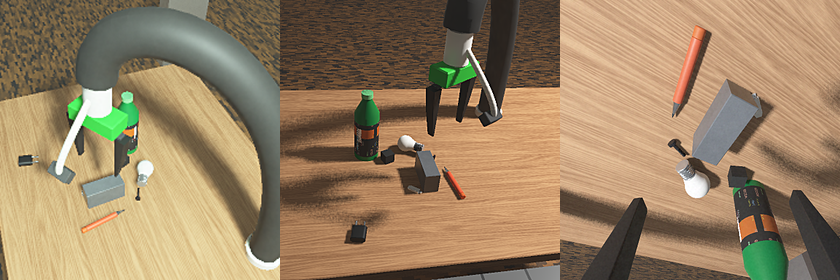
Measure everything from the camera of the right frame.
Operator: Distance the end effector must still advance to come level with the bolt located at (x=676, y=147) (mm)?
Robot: 162
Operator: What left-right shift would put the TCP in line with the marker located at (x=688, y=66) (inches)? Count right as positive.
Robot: -1.2
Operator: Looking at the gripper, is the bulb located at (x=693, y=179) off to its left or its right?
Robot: left
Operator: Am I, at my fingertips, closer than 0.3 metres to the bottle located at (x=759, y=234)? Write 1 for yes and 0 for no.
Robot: 1
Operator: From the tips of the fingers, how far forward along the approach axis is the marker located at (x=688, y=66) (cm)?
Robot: 16.1
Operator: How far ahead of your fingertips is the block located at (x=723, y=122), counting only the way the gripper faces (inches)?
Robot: 4.6
